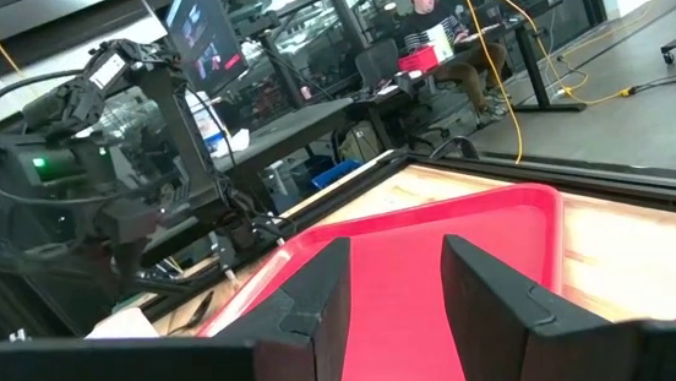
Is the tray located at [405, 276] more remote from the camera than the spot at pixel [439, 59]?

no

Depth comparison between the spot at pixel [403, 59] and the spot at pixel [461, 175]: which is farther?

the spot at pixel [403, 59]

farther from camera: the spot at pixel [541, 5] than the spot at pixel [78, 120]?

yes

